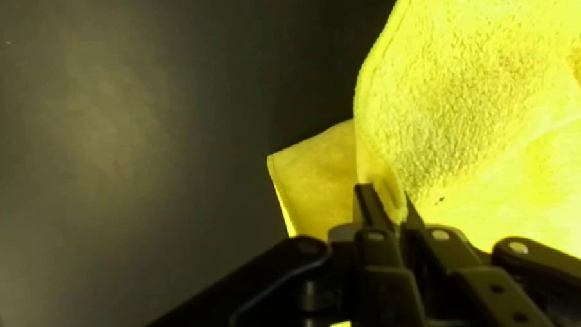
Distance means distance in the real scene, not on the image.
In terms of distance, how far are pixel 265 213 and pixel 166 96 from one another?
10.0 cm

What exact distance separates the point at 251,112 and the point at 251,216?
2.91 inches

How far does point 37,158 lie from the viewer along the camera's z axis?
0.331 metres

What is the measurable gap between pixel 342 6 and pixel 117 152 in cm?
17.6

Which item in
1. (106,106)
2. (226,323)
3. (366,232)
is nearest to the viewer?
(226,323)

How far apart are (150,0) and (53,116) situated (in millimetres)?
107

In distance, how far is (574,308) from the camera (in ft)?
0.370

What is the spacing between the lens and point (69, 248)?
358 mm

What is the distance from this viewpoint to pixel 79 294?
1.230 ft

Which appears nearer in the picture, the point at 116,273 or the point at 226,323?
the point at 226,323

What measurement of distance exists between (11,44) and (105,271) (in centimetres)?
17.3

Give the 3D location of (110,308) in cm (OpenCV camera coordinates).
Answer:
(-14.1, 11.3, 37.5)

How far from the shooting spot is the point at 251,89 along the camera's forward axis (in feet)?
0.938

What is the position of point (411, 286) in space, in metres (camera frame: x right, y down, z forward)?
(0.025, 0.026, 0.099)

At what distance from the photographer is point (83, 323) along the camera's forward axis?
15.23 inches

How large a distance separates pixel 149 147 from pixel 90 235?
0.091 metres

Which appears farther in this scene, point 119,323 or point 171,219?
point 119,323

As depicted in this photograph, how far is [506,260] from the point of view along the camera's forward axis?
0.120 metres

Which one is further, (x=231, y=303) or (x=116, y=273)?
(x=116, y=273)

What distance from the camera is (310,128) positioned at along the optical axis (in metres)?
0.290

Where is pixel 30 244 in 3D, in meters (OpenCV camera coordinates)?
(-0.198, 0.062, 0.363)

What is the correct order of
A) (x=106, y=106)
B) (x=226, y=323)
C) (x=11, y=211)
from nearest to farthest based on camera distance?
1. (x=226, y=323)
2. (x=106, y=106)
3. (x=11, y=211)

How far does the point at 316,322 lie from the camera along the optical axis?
0.409ft
